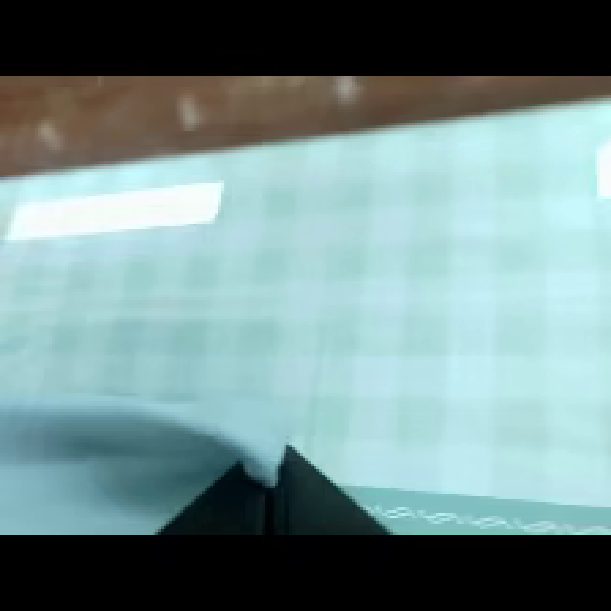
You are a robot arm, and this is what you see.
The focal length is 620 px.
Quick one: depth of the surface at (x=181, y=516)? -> approx. 13.7cm
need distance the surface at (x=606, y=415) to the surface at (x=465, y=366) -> approx. 10.9cm
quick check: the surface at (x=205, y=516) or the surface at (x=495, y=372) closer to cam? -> the surface at (x=205, y=516)
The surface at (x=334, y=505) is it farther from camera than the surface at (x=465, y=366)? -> no
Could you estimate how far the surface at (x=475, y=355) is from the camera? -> approx. 52.7cm
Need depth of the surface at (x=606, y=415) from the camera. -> approx. 47.5cm
